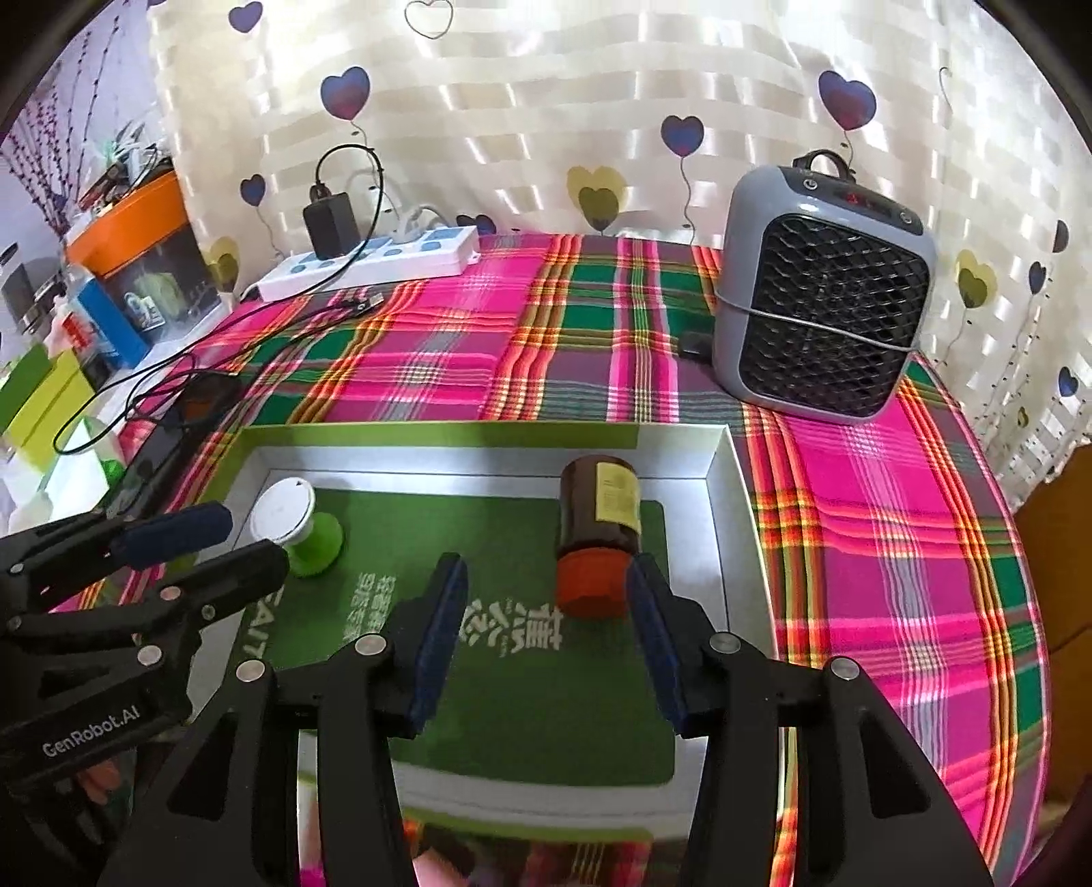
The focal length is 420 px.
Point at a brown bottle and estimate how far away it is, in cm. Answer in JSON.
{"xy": [600, 529], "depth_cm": 13.5}
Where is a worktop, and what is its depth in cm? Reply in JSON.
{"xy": [853, 492], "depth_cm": 17.4}
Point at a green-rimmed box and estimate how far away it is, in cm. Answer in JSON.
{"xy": [734, 492], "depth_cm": 14.8}
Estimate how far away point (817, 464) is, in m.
0.185
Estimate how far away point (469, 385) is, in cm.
24.2
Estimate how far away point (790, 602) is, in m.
0.143
